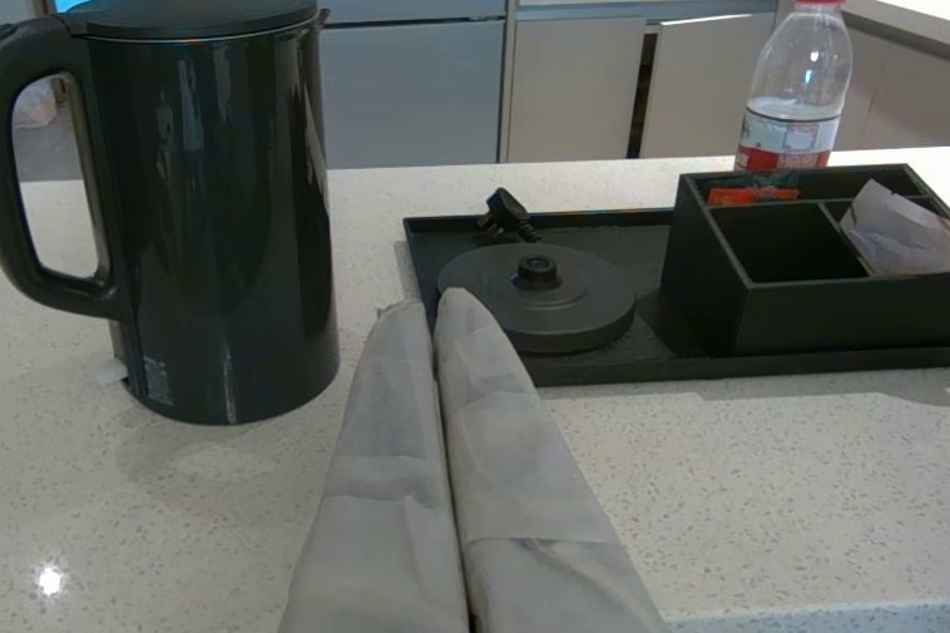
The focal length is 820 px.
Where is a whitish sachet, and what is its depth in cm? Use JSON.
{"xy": [900, 236], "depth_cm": 50.4}
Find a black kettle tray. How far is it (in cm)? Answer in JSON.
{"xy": [806, 355], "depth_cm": 51.6}
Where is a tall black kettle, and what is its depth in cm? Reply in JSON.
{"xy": [204, 199], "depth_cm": 41.8}
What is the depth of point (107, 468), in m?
0.458
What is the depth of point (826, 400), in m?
0.500
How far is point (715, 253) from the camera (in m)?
0.528
